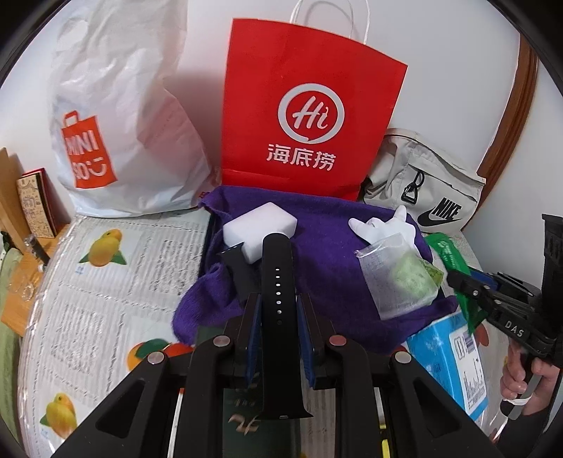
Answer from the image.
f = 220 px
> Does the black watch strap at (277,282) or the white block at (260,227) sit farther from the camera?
white block
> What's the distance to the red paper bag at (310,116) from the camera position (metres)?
0.239
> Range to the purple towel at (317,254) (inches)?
11.4
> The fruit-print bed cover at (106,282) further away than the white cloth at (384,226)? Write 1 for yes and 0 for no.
0
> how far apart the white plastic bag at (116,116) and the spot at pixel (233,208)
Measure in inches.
7.9
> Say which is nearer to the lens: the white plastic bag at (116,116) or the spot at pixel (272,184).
white plastic bag at (116,116)
